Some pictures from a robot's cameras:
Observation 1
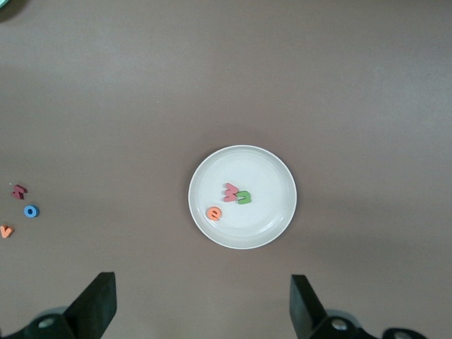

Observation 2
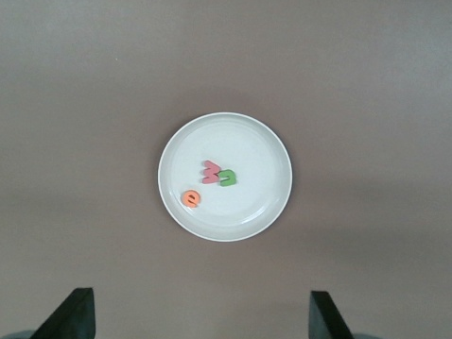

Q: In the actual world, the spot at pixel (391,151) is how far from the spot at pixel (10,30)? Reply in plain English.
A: Measured point to point, the spot at pixel (391,151) and the spot at pixel (10,30) are 588 mm apart.
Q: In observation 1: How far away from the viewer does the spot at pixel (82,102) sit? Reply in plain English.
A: The depth of the spot at pixel (82,102) is 551 mm.
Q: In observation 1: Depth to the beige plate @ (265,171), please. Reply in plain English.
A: In camera coordinates, the beige plate @ (265,171) has a depth of 551 mm.
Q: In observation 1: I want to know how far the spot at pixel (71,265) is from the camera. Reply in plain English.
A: The spot at pixel (71,265) is at a depth of 611 mm.
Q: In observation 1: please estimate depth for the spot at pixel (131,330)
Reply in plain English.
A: Measured from the camera, the spot at pixel (131,330) is 633 mm away.
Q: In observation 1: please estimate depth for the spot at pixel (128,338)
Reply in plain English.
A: The distance between the lens and the spot at pixel (128,338) is 637 mm.
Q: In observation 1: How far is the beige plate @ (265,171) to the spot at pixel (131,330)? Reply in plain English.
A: The direct distance between the beige plate @ (265,171) and the spot at pixel (131,330) works out to 450 mm.
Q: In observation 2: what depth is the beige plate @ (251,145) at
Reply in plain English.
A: The beige plate @ (251,145) lies at roughly 547 mm from the camera.
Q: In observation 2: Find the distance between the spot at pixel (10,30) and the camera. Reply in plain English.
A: The distance from the camera to the spot at pixel (10,30) is 519 mm.
